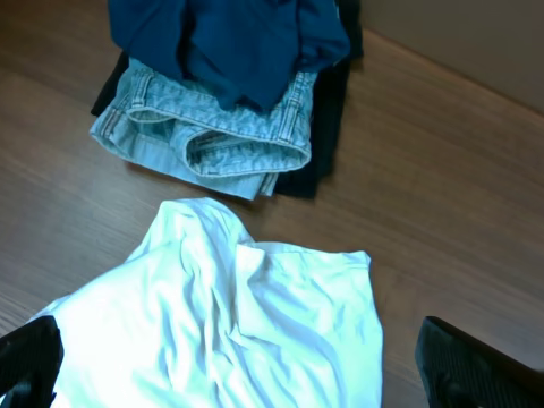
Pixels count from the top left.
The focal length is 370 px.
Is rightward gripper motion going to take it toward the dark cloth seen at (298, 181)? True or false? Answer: True
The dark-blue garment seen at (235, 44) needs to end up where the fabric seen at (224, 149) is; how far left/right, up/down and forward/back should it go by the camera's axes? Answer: Left 12 mm / down 93 mm / forward 46 mm
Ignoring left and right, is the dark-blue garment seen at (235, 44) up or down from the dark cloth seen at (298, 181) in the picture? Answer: Up
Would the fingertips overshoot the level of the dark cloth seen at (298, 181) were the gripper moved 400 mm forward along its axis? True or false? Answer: True
